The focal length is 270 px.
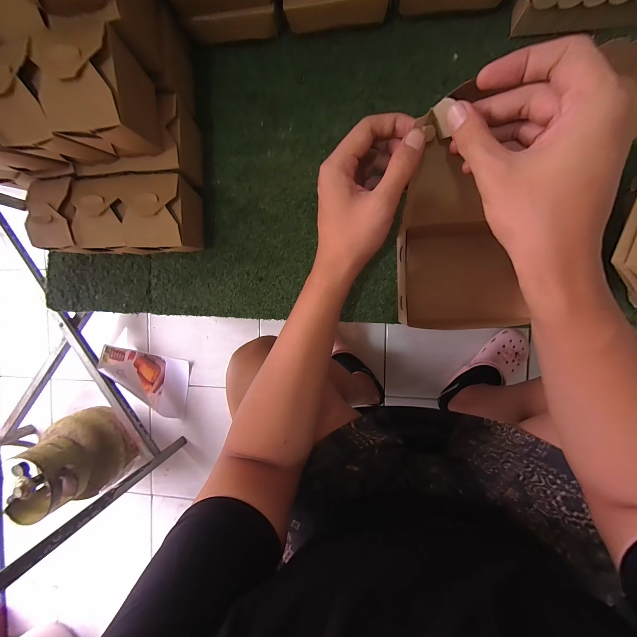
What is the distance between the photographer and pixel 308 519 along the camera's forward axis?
39.0cm

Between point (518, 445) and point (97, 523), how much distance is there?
6.082ft

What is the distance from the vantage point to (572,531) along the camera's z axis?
34.9 centimetres

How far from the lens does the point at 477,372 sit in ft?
2.358

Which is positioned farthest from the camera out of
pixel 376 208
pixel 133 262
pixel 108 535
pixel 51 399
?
pixel 108 535

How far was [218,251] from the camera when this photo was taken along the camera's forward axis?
0.453 m

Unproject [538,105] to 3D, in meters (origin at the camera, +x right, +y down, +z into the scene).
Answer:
(0.154, -0.149, 0.191)

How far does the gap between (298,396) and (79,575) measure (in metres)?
1.826

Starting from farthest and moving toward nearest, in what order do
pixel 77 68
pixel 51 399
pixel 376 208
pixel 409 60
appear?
pixel 51 399
pixel 409 60
pixel 77 68
pixel 376 208

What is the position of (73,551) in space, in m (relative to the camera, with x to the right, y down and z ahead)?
(-1.131, 1.079, 1.259)

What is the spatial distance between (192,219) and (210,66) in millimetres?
255

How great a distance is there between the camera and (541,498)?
1.227ft

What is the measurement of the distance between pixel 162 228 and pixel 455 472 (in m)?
0.579

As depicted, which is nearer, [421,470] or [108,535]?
[421,470]

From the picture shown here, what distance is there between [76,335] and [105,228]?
683mm

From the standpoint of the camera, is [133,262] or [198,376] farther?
[198,376]

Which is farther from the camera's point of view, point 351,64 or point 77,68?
point 351,64

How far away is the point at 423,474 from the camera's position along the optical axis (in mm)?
448

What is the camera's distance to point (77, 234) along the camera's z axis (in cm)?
39.2

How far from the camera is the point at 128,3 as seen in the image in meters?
0.304

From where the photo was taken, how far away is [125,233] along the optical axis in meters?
0.381

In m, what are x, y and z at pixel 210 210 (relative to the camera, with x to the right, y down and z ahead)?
(-0.178, -0.177, 0.447)

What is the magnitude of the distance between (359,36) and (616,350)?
0.509m
